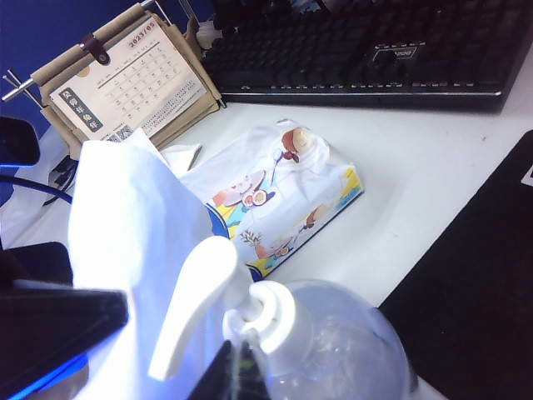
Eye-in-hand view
**How far ahead of the fingertips, along the approach axis, is the black keyboard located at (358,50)?**
14.2 inches

**Check whether the end effector's approach axis comes within 1.2 inches of the tissue dispenser.**
no

**Is the robot's tool lined up with the black keyboard, allowing 2 inches of error?**
no

**Along the line the hand is pointing, how far ahead of the fingertips does the tissue dispenser lie?**
7.1 inches

**In the wrist camera's image, what's the vertical gap between the white switch and the gripper's pointing direction?**
up: 0.1 inches

**Lateral shift needed to align the end effector with the white switch?**
left: 0.4 inches

